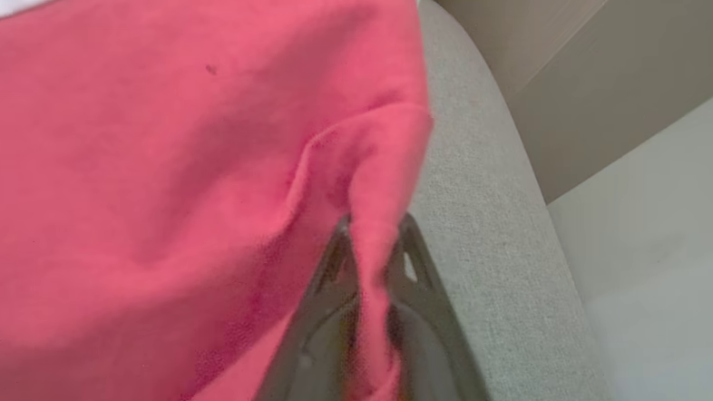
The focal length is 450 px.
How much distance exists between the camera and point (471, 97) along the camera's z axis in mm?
342

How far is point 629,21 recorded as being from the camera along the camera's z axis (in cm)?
33.2

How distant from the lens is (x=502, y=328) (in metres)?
0.23

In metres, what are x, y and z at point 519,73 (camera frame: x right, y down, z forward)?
(0.146, -0.115, 0.395)

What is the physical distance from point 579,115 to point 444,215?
0.859 ft

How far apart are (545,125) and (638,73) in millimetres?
92

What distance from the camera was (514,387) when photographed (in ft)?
0.72

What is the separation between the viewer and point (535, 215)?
1.000 feet

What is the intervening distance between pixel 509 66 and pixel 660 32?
0.12 metres

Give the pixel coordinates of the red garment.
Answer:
(106, 145)

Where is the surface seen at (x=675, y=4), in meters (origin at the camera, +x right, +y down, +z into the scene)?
(0.240, -0.148, 0.320)

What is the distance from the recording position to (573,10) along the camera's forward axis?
1.125 feet

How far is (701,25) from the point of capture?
340 millimetres

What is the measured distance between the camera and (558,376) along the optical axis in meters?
0.24

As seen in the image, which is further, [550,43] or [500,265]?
[550,43]

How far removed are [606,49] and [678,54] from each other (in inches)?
2.89
